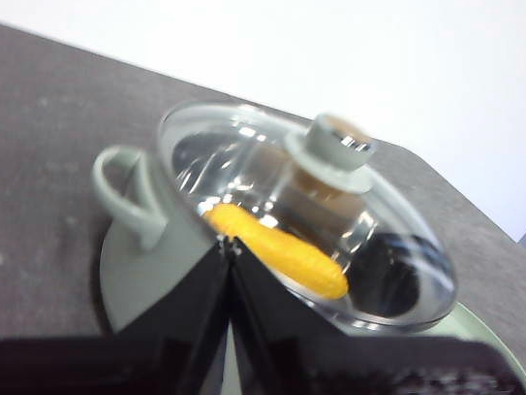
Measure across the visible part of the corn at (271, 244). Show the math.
True size ≈ 12.9 cm
Edges: (211, 209), (347, 288)
Size in the image = √((347 − 211)² + (288 − 209)²) = 157 px
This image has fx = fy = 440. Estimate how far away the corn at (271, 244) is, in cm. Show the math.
Distance from the camera = focal length × true size / size in the image = 440 × 12.9 / 157 = 36.2 cm
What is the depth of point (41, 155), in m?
0.45
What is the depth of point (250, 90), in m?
0.91
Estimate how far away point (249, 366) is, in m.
0.09
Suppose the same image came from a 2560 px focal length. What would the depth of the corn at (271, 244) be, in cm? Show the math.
Distance from the camera = focal length × true size / size in the image = 2560 × 12.9 / 157 = 210.3 cm
